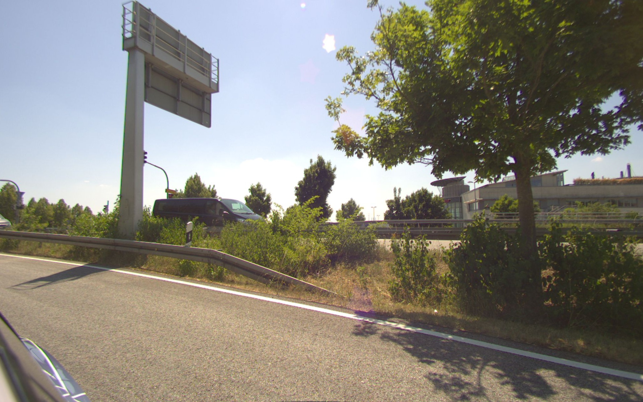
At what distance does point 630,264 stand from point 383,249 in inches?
176

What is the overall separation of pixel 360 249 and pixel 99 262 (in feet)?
24.7

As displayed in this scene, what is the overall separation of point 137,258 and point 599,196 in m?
87.6

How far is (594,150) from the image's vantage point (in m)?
5.15

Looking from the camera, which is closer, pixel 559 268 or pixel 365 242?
pixel 559 268

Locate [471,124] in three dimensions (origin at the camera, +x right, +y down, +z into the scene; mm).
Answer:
(2741, -1306, 5920)

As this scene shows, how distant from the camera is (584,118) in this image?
5.11 metres

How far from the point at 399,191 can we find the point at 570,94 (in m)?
35.1

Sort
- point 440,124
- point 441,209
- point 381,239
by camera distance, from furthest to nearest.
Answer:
1. point 441,209
2. point 381,239
3. point 440,124

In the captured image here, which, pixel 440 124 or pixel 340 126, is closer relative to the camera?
pixel 440 124

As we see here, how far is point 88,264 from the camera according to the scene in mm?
9117

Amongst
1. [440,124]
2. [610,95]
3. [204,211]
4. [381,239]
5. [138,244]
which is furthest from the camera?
[204,211]

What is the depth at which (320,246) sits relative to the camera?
8909 mm

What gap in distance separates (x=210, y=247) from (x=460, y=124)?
7.23m

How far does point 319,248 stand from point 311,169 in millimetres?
28995

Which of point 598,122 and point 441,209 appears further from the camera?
point 441,209

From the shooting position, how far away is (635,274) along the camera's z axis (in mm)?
4665

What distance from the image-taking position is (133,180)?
10973mm

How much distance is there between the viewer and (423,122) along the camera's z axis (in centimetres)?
498

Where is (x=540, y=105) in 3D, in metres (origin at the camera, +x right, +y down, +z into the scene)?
(3.43, -1.40, 5.11)

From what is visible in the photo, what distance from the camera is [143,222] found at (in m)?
11.3

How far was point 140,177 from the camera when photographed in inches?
439

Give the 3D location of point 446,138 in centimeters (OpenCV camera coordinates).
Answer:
(202, -92, 519)
